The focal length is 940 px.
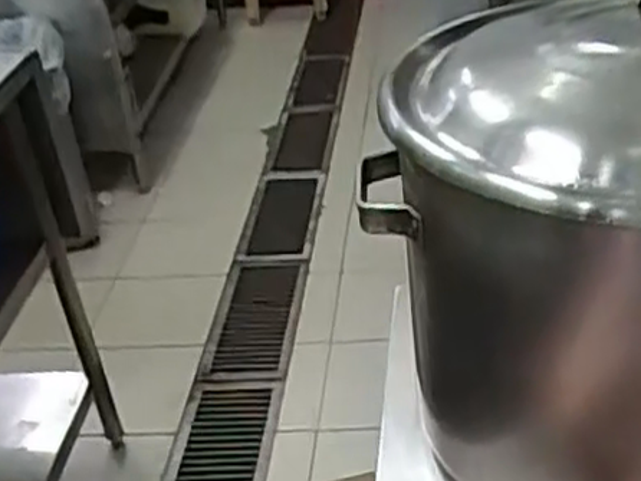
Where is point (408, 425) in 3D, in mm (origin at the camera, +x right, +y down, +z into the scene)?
(81, 171, 858)

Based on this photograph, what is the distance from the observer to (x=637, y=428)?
713 mm

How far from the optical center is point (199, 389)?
2.188 metres

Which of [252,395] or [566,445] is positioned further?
[252,395]

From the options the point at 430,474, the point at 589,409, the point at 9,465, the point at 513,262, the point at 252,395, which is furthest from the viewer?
the point at 252,395

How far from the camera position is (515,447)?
770 millimetres

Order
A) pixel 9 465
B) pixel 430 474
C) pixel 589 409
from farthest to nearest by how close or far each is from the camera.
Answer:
1. pixel 9 465
2. pixel 430 474
3. pixel 589 409

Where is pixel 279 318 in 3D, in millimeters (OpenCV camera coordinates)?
(-102, 199, 2419)

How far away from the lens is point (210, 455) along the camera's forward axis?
6.628 feet

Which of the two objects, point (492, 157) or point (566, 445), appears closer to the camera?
point (492, 157)

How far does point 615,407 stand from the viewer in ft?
2.350

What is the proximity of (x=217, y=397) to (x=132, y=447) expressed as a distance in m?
0.246

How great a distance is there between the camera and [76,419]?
185.2cm

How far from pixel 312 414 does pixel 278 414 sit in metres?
0.087

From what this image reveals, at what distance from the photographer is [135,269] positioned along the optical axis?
99.05 inches

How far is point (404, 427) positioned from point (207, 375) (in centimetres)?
142.7

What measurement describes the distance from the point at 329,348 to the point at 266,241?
51.5cm

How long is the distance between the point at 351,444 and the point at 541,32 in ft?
4.500

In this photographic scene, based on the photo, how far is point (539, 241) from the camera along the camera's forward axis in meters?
0.565

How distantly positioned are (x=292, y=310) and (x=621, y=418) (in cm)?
169.4

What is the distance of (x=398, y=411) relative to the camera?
2.904 ft

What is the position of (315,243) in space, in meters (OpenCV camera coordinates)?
(-0.011, 0.009, 2.577)

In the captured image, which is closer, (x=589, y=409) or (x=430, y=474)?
(x=589, y=409)
